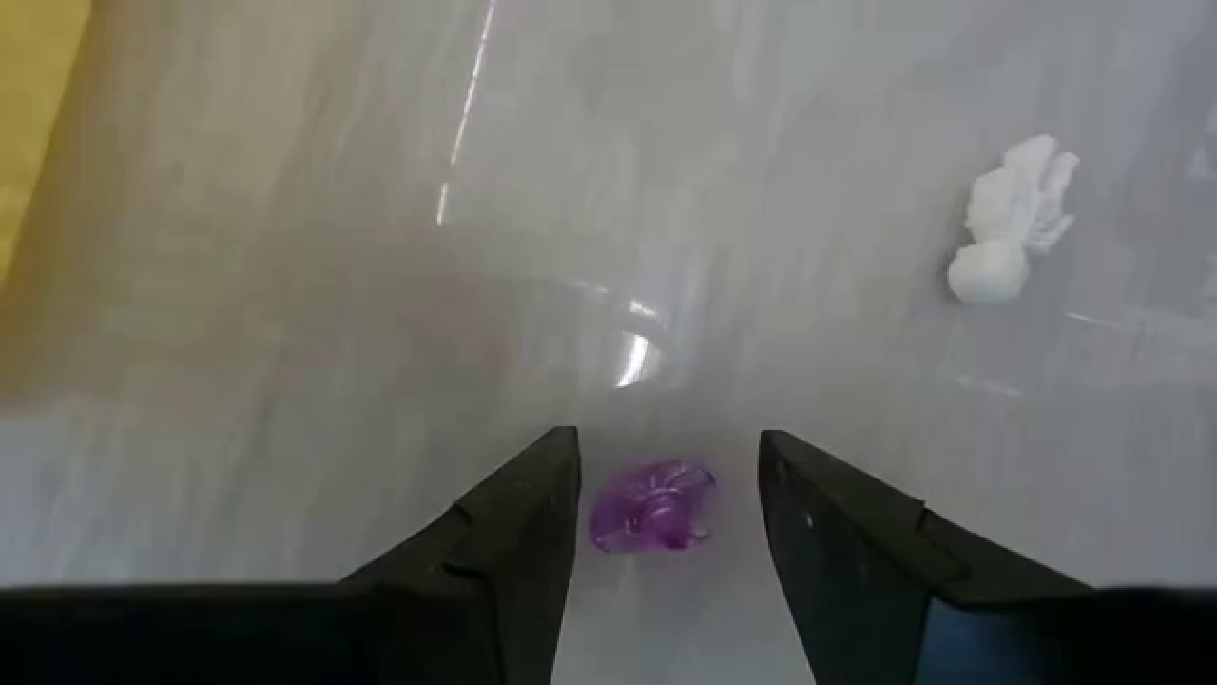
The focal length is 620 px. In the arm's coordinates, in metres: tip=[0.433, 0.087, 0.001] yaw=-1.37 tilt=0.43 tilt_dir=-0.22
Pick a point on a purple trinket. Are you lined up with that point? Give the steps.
Purple trinket: at (649, 512)
Where the gripper would land: (665, 453)
Gap right in the picture ≈ -0.003 m
Gap up in the picture ≈ -0.011 m
Picture right, in the arm's axes = (cos(yaw), sin(yaw)) = (cos(-1.37), sin(-1.37)) = (0.199, -0.980)
Picture up, in the arm's axes = (-sin(yaw), cos(yaw)) = (0.980, 0.199)
Move = gap right × picture right + gap up × picture up = -0.003 × (0.199, -0.980) + (-0.011) × (0.980, 0.199) = (-0.011, 0.001) m
Goal = tip + move = (0.433, 0.087) + (-0.011, 0.001) = (0.422, 0.088) m
Distance to move = √((-0.011)² + 0.001²) = 0.011 m
Lined up (within 0.02 m)? 0.011 < 0.02, so yes
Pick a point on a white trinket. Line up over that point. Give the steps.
White trinket: at (1006, 225)
Where the gripper would land: (665, 453)
Gap right in the picture ≈ 0.067 m
Gap up in the picture ≈ 0.044 m
Picture right, in the arm's axes = (cos(yaw), sin(yaw)) = (cos(-1.37), sin(-1.37)) = (0.199, -0.980)
Picture up, in the arm's axes = (-sin(yaw), cos(yaw)) = (0.980, 0.199)
Move = gap right × picture right + gap up × picture up = 0.067 × (0.199, -0.980) + 0.044 × (0.980, 0.199) = (0.056, -0.057) m
Goal = tip + move = (0.433, 0.087) + (0.056, -0.057) = (0.489, 0.030) m
Distance to move = √(0.056² + (-0.057)²) = 0.080 m
Lined up before the move (within 0.02 m)? 0.080 ≥ 0.02, so no
